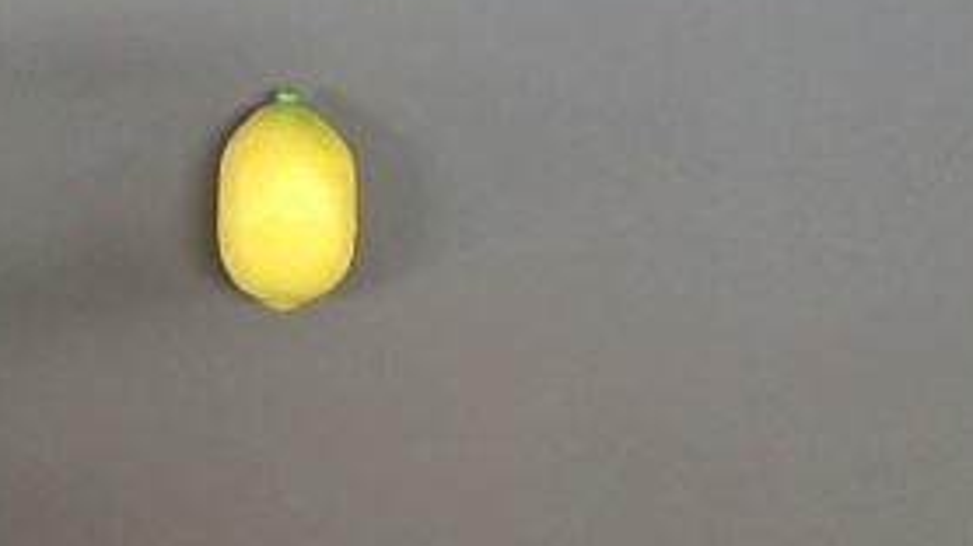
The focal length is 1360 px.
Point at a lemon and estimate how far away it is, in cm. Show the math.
Pixel: (285, 162)
Opposite edges: (287, 92), (287, 309)
Size in the image = 309 - 92 = 217 px
Real size ≈ 9.3 cm
Depth = focal length × real size / size in the image = 1360 × 9.3 / 217 = 58.3 cm
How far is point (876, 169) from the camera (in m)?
0.61
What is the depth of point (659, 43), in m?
0.60
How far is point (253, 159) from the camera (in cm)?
56.8
